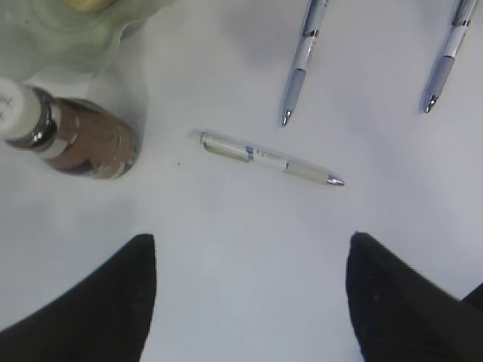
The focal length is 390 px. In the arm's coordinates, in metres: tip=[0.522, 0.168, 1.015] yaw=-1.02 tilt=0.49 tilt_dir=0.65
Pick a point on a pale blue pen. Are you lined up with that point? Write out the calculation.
Pale blue pen: pixel (316, 13)
Going straight down, the gripper lands at: (260, 223)
Error right in the image ≈ 0.053 m
Error up in the image ≈ 0.199 m
Image right, in the arm's axes = (cos(yaw), sin(yaw)) = (cos(-1.02), sin(-1.02)) = (0.523, -0.852)
Image up, in the arm's axes = (-sin(yaw), cos(yaw)) = (0.852, 0.523)
Move = error right · image right + error up · image up = 0.053 · (0.523, -0.852) + 0.199 · (0.852, 0.523) = (0.197, 0.059) m
New position = tip + move = (0.522, 0.168) + (0.197, 0.059) = (0.719, 0.227) m
Distance to move = √(0.197² + 0.059²) = 0.206 m
Lined up (within 0.02 m)? 0.206 ≥ 0.02, so no
